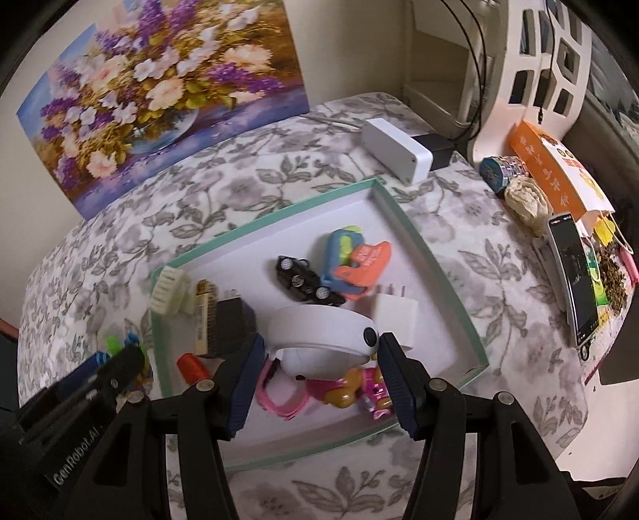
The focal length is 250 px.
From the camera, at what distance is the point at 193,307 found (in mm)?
248

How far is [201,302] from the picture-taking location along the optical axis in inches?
8.98

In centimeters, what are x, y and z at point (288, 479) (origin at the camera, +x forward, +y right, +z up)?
(16.6, -2.7, -18.7)

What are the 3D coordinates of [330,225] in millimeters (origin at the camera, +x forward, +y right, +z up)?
(271, 14, 56)

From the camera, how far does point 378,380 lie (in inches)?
6.75

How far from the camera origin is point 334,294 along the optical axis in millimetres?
205

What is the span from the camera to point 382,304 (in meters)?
0.20

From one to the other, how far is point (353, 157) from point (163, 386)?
36.8 centimetres

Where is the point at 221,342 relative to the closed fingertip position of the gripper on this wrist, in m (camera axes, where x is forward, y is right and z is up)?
(0.059, -0.082, -0.020)

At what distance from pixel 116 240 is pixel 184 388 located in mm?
308

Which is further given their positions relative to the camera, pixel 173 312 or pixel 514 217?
pixel 514 217

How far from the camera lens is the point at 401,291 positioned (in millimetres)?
228

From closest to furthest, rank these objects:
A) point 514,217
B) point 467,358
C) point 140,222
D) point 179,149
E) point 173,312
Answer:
1. point 467,358
2. point 173,312
3. point 514,217
4. point 140,222
5. point 179,149

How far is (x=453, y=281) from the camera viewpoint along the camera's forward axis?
0.744ft

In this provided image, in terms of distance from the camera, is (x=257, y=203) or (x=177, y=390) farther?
(x=257, y=203)

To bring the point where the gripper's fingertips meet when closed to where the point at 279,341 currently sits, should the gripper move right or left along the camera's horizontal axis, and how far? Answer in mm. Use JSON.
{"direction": "left", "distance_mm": 20}

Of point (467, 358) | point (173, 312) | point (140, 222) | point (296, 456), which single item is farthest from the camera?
point (140, 222)

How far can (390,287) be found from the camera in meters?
0.23

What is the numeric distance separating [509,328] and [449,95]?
604mm

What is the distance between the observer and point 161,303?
0.21 metres

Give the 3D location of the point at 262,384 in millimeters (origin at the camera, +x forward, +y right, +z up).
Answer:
(193, -48, -94)

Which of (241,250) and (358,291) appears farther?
(241,250)

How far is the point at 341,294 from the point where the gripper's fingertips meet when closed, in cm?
8.0

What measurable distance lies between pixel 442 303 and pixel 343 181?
0.638 ft

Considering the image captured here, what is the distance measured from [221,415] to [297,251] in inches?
8.25

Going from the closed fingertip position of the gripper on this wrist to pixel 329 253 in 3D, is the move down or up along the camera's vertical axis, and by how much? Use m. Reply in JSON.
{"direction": "up", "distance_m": 0.055}

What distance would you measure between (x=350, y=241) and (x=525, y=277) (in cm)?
21.9
